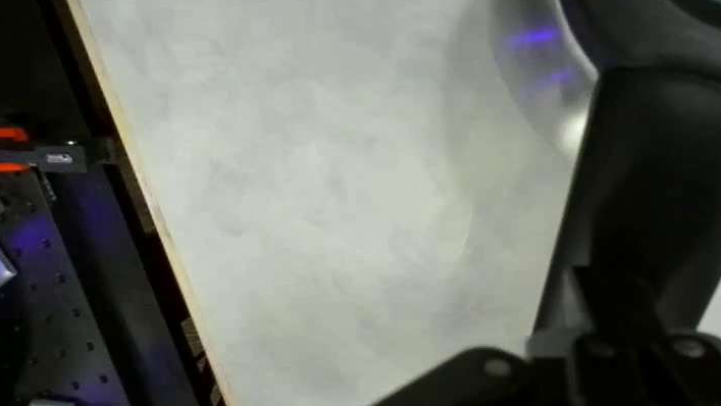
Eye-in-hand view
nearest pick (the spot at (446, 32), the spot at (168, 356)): the spot at (446, 32)
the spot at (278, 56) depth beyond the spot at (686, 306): 267 mm
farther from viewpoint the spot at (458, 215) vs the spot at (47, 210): the spot at (47, 210)
